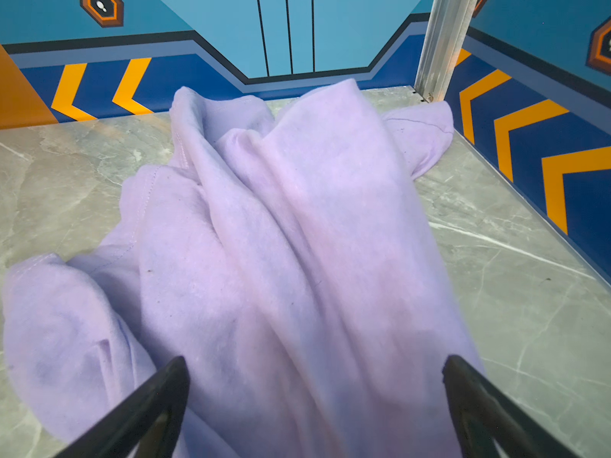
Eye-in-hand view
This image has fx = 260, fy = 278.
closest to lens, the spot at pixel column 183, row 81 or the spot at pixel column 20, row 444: the spot at pixel column 20, row 444
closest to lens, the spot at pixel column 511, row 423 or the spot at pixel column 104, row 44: the spot at pixel column 511, row 423
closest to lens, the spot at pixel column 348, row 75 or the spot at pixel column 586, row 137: the spot at pixel column 586, row 137
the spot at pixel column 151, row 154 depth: 31 cm
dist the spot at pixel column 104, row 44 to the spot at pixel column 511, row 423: 50 cm
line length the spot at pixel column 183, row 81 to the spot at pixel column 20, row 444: 40 cm
